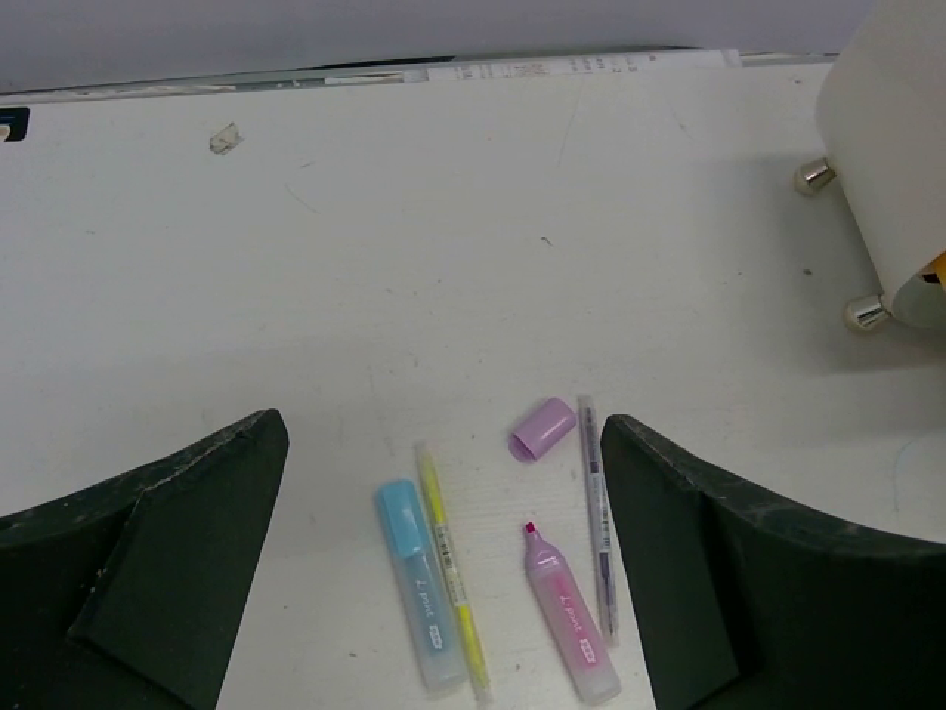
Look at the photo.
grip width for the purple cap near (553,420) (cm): 2.4
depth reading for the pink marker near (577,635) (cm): 32.8
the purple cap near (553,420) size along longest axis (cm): 4.7
